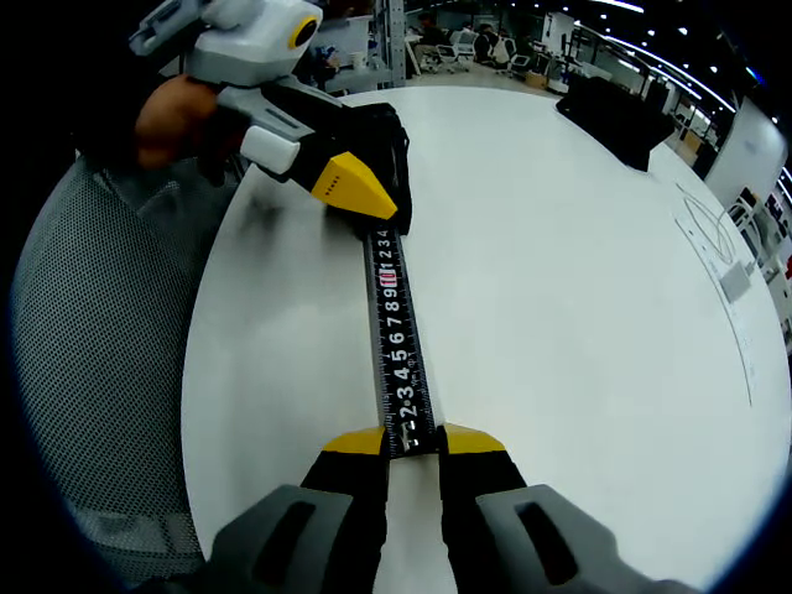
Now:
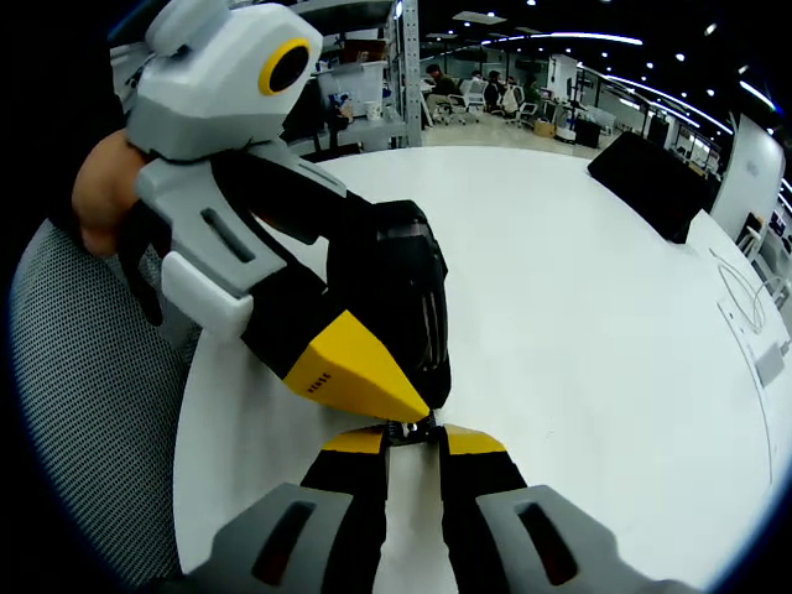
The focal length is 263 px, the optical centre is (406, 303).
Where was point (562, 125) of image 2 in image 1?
[555, 78]
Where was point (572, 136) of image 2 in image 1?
[564, 89]
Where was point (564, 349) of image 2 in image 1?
[509, 212]
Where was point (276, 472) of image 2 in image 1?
[284, 297]
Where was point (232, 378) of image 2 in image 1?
[250, 245]
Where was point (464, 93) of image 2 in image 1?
[454, 43]
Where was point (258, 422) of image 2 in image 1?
[271, 267]
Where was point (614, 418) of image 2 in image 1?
[556, 262]
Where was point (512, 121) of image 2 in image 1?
[503, 72]
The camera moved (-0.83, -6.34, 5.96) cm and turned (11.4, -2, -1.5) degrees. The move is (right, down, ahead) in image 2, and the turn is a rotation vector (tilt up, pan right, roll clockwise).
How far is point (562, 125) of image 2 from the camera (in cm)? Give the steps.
Match in image 1: (555, 78)
Lens distortion: too large to triangulate
Depth ≈ 324.4 cm
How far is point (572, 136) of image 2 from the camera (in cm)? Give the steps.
Match in image 1: (564, 89)
Lens distortion: too large to triangulate
Depth ≈ 319.1 cm
